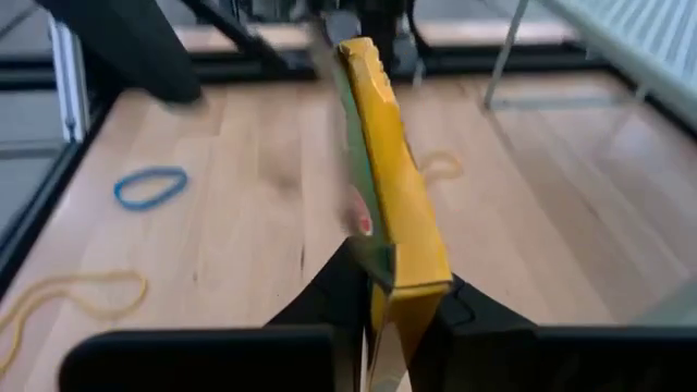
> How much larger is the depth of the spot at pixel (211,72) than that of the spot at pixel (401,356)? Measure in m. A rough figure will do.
0.41 meters.
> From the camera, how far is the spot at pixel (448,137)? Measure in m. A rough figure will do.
0.42 meters.
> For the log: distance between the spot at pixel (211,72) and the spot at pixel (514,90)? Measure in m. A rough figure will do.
0.42 meters.
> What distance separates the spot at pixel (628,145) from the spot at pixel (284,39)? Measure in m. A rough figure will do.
0.51 meters.
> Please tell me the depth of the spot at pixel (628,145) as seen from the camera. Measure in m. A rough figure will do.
0.42 meters.
